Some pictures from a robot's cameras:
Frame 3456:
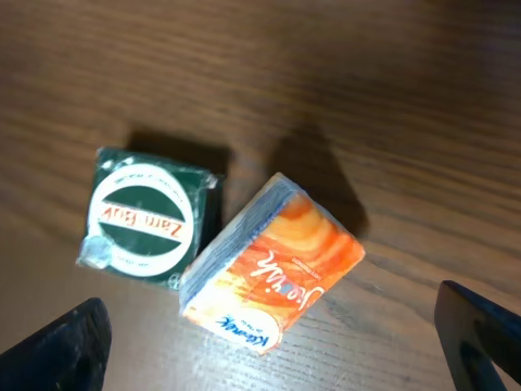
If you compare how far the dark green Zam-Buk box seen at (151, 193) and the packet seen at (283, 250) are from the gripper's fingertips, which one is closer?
the packet

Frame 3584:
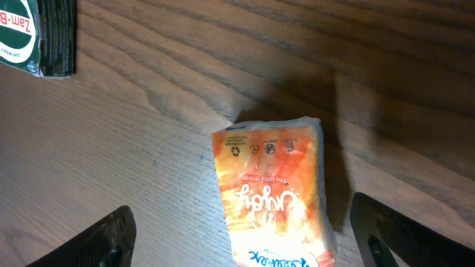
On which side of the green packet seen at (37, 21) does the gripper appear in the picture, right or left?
right

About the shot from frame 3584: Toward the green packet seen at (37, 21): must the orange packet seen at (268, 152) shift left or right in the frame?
left

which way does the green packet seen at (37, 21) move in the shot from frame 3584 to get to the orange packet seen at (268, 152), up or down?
down

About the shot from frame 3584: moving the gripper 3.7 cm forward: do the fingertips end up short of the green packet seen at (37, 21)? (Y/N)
Y

